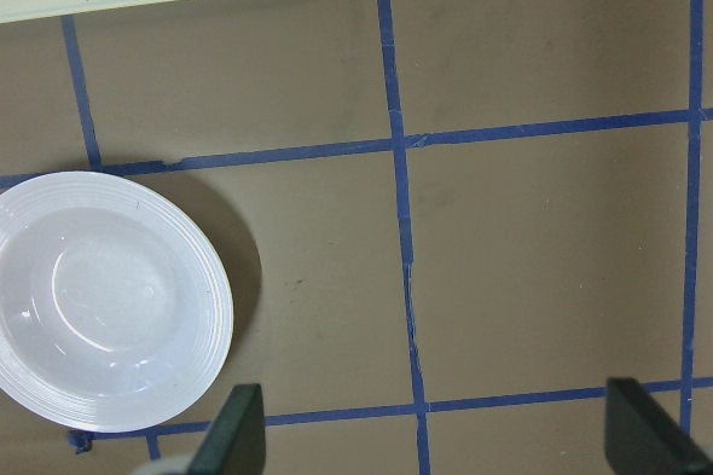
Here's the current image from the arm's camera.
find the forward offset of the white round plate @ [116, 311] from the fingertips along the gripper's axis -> Around 31cm forward.
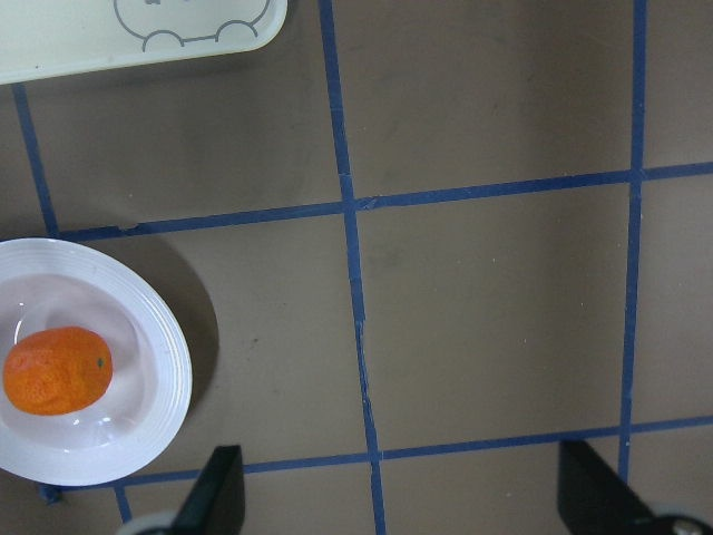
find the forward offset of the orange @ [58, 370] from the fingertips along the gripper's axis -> Around 23cm forward.
